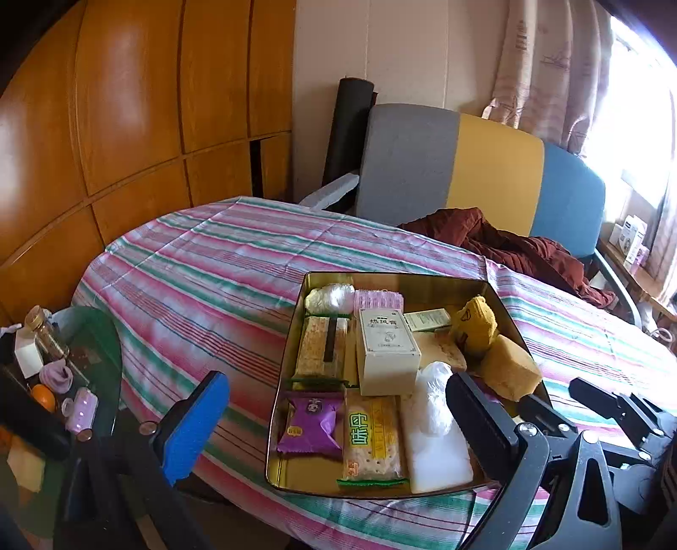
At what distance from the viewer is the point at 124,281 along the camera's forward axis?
0.406m

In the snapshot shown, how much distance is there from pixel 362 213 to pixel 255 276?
0.782m

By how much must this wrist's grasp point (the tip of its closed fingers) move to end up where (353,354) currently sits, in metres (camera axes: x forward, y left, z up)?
(0.159, -0.019, -0.031)

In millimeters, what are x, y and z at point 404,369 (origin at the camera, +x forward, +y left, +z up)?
(224, -61, -67)

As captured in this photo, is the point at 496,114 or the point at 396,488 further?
the point at 496,114

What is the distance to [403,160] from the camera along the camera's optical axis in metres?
0.930

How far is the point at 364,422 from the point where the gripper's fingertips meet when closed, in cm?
11.9

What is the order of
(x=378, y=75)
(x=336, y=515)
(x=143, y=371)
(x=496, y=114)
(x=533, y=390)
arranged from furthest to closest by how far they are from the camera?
(x=378, y=75)
(x=496, y=114)
(x=143, y=371)
(x=533, y=390)
(x=336, y=515)

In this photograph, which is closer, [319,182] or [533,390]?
[533,390]

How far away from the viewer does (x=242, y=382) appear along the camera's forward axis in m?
0.272

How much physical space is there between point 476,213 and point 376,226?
0.304 m

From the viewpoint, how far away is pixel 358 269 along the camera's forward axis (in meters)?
0.453

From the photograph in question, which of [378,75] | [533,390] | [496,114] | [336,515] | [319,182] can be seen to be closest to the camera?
[336,515]

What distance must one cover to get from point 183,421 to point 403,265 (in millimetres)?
444

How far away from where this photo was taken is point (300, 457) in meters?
0.205

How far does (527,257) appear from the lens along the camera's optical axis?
545 millimetres

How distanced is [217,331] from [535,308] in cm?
54.2

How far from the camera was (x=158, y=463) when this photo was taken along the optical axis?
49 mm

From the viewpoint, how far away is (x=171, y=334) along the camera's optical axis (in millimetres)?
315

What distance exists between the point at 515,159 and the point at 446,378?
1.007 meters

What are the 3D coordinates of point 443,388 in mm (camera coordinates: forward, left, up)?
(203, -93, -80)

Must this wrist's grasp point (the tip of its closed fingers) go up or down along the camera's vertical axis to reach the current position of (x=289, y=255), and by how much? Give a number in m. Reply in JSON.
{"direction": "up", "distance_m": 0.110}

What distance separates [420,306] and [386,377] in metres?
0.178

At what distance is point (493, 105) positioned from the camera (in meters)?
0.784

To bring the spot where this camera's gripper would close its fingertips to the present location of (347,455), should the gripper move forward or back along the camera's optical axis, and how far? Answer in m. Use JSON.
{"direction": "forward", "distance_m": 0.061}

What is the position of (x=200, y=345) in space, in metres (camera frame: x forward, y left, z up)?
(0.306, 0.179, -0.066)

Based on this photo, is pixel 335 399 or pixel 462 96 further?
pixel 462 96
